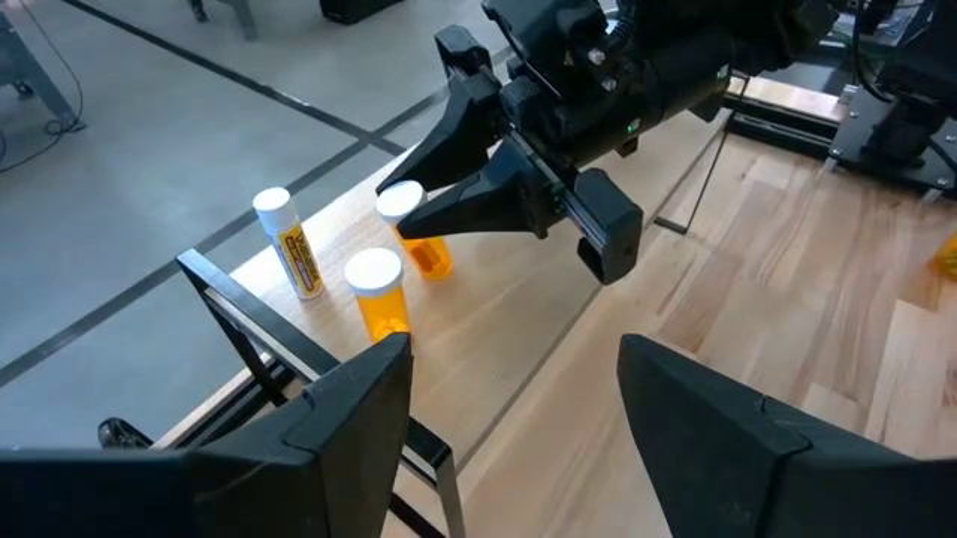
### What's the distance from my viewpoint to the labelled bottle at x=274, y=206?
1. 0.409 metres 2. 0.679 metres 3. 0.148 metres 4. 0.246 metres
4

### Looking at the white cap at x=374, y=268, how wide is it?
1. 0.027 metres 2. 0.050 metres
1

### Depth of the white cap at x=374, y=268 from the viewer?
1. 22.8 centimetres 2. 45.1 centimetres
1

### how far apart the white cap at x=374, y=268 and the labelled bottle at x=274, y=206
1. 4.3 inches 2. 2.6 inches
2

